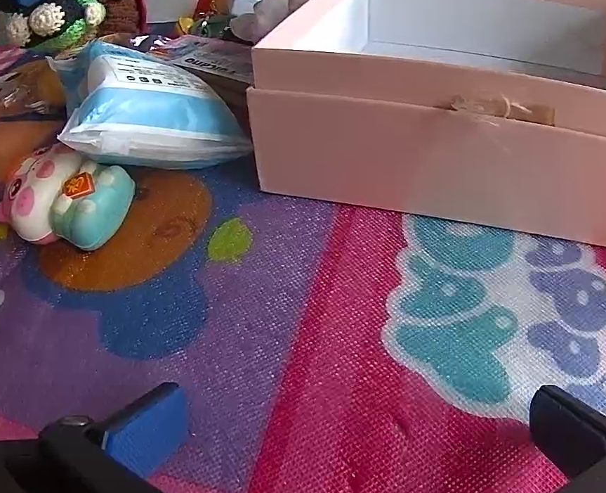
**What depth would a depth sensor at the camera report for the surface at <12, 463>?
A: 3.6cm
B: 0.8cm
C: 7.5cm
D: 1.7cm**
C: 7.5cm

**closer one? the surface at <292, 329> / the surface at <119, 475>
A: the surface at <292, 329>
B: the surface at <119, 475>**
B: the surface at <119, 475>

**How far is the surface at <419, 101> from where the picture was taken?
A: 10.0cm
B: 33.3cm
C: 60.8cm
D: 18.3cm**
D: 18.3cm

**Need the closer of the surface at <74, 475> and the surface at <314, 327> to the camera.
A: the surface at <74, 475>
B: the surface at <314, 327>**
A: the surface at <74, 475>

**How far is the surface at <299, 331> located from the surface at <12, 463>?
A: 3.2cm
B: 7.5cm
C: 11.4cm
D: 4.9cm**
C: 11.4cm

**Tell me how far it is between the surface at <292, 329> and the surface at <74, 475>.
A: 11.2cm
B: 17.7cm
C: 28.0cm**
A: 11.2cm

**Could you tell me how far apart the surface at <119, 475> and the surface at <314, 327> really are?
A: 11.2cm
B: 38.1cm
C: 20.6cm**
A: 11.2cm

